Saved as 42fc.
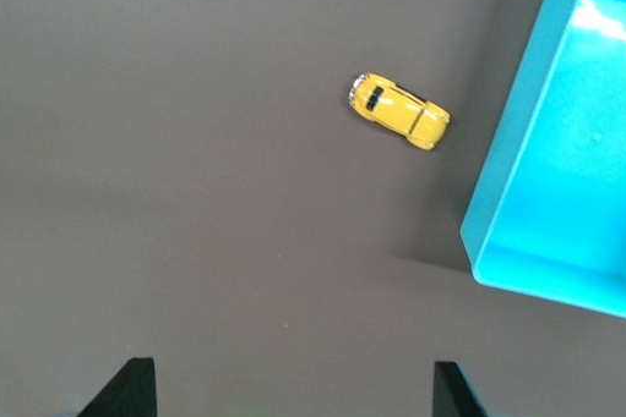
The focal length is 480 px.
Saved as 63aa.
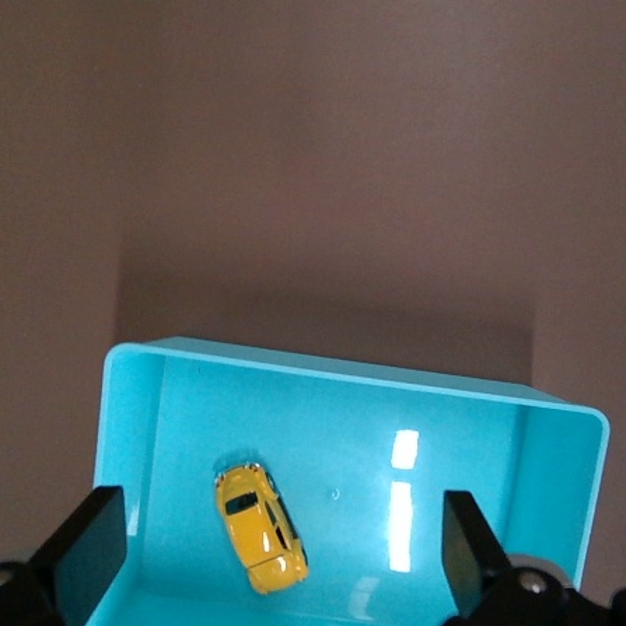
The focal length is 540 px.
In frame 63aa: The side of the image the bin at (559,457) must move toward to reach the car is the left.
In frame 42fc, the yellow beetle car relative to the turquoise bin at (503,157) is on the left.
